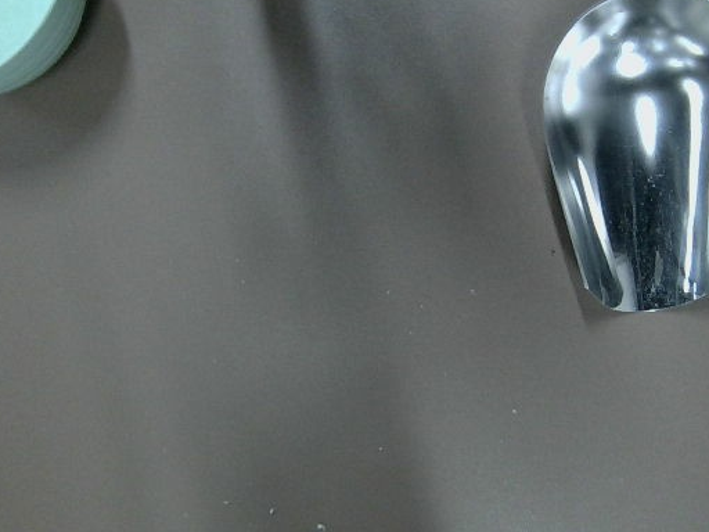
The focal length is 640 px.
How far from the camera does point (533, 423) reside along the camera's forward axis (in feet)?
1.029

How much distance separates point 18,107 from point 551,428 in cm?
33.8

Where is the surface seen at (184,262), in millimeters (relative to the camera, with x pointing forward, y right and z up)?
(349, -91, 2)

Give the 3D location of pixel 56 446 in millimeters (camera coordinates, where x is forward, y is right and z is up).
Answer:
(350, -159, -97)

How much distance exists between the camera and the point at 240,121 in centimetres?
35.2

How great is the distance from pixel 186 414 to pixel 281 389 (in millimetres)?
53

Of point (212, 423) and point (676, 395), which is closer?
point (676, 395)

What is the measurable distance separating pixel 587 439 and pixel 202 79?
0.277m

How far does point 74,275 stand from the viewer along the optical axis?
1.173ft

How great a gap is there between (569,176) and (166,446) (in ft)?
0.808

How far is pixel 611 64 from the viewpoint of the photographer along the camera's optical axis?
0.951 feet

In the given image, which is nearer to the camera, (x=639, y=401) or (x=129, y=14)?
(x=639, y=401)

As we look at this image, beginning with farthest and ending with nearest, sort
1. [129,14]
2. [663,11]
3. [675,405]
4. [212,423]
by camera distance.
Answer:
1. [129,14]
2. [212,423]
3. [675,405]
4. [663,11]

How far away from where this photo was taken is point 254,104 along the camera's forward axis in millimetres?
351

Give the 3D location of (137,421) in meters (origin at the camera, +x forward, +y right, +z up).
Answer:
(0.344, -0.114, -0.083)

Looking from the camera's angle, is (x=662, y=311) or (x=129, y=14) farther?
(x=129, y=14)

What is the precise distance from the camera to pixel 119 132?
36.1cm

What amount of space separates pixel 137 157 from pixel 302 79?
10.0 cm

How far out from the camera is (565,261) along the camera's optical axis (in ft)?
1.046

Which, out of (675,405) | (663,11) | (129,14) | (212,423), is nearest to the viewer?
(663,11)

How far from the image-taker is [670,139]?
285 mm

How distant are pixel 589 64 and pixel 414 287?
135 millimetres

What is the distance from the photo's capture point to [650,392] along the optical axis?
0.306 m
